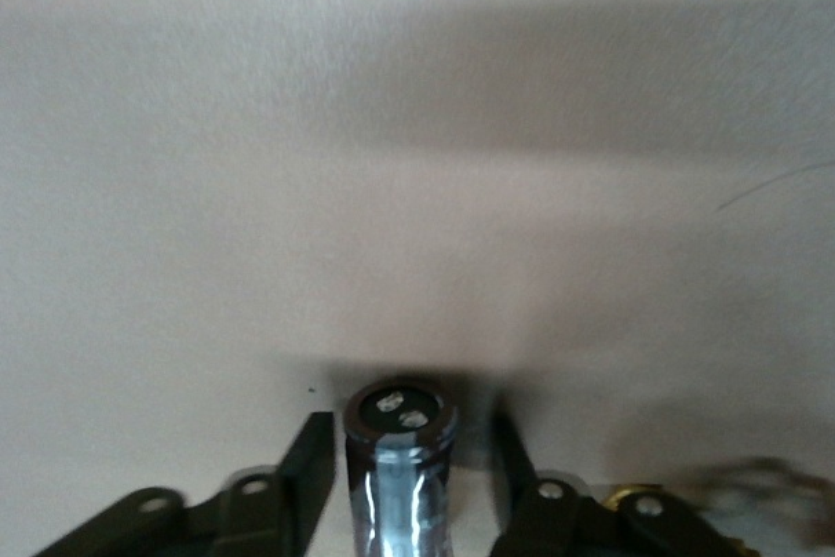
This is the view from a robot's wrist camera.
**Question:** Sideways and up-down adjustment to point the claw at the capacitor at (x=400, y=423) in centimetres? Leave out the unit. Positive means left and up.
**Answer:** 0.1, 2.4

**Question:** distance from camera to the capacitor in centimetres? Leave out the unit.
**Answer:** 13.3

